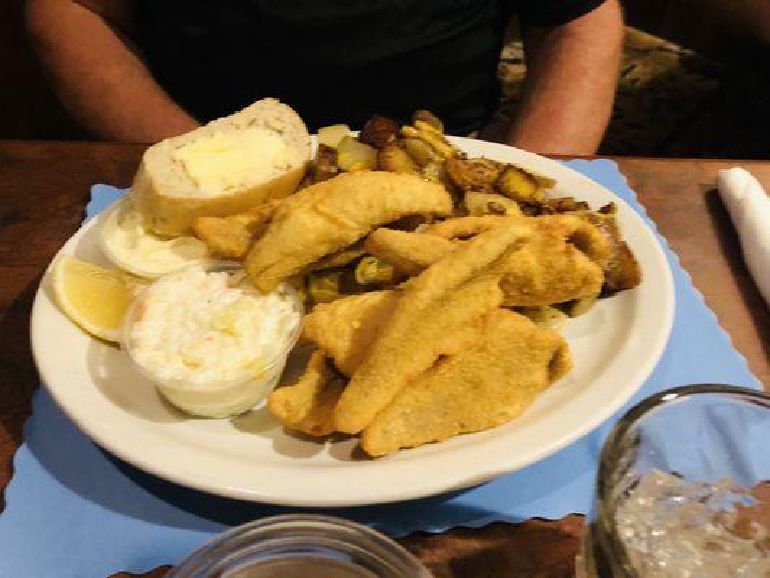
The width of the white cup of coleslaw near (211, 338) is 0.076 m.
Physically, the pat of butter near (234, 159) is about 0.062 m in length.
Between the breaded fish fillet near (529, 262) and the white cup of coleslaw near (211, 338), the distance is 0.144 m.
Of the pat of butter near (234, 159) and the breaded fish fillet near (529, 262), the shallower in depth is the breaded fish fillet.
